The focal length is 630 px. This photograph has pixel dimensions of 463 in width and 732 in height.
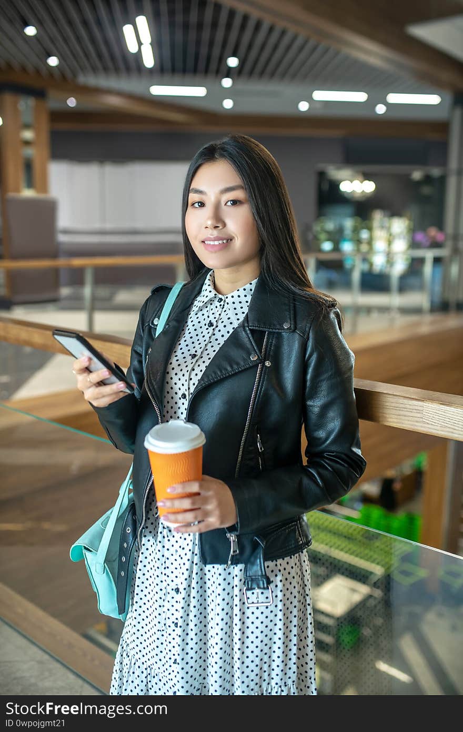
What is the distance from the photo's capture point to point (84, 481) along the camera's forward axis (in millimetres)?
2082

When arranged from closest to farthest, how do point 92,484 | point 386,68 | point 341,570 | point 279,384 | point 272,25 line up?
point 279,384
point 341,570
point 92,484
point 272,25
point 386,68

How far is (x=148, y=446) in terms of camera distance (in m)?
0.86

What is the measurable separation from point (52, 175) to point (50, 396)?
8332 millimetres

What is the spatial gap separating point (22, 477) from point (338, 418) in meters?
1.80

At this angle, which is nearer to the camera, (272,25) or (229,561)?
(229,561)

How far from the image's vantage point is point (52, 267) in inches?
213

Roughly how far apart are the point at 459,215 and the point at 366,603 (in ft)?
30.5

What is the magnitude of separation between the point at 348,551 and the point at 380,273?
6629mm

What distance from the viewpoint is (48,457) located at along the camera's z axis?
7.66 ft

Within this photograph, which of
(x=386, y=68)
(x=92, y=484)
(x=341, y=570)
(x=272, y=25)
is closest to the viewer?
(x=341, y=570)

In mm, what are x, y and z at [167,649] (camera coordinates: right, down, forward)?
(-124, 547, 1217)

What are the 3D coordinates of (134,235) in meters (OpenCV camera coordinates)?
(-1.89, -2.54, 12.28)

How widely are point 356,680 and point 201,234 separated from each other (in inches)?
45.9

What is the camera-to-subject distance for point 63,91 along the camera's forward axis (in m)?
8.88

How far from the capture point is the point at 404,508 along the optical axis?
452 inches

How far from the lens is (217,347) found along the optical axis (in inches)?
46.4

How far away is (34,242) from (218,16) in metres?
2.80

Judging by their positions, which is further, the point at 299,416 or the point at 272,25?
the point at 272,25

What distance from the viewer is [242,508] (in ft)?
3.23

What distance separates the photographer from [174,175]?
12.2m

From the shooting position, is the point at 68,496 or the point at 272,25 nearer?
the point at 68,496

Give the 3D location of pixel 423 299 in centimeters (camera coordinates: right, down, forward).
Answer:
(254, -87, 832)
